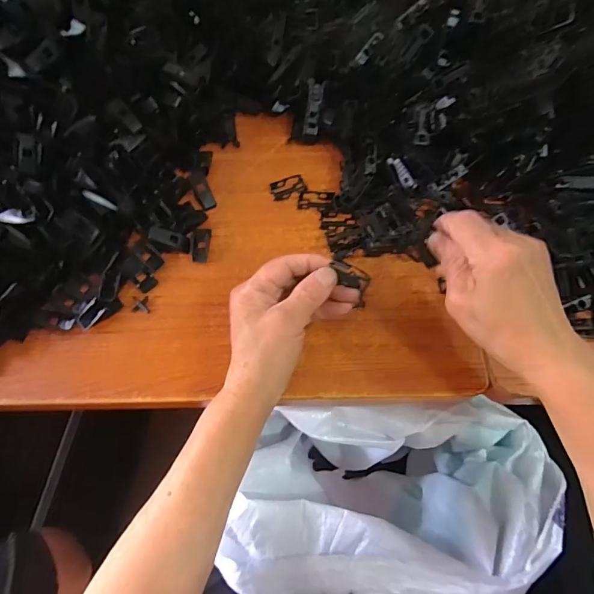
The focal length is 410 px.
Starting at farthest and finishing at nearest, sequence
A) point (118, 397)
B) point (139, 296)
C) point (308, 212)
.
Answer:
point (308, 212), point (139, 296), point (118, 397)

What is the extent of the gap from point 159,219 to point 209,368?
0.165m

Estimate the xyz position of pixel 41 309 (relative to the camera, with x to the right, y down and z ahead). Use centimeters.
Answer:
(-24.0, 1.2, 38.5)

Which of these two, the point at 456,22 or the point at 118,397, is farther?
the point at 456,22

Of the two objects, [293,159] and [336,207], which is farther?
[293,159]

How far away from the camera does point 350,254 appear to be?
41.9 centimetres

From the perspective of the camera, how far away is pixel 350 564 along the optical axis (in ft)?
1.190

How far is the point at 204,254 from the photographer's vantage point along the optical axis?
420 mm

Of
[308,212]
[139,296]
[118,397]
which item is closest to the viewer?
[118,397]

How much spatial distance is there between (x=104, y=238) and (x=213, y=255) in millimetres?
106

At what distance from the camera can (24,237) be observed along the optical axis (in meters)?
0.392

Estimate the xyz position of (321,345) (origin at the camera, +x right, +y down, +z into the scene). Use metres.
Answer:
(0.022, 0.045, 0.378)

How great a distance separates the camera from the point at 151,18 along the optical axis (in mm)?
464

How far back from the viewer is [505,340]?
27.9 cm

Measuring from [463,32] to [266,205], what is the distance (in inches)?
10.50

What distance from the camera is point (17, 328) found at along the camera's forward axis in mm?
376

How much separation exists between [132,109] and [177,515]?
39.0 centimetres

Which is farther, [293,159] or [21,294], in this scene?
[293,159]

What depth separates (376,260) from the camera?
418mm

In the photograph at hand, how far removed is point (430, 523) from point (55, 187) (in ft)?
1.707

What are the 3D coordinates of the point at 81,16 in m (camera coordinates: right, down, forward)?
(-0.218, -0.284, 0.415)

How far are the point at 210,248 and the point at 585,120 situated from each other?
0.385 metres

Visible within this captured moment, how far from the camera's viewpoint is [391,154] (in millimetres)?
434
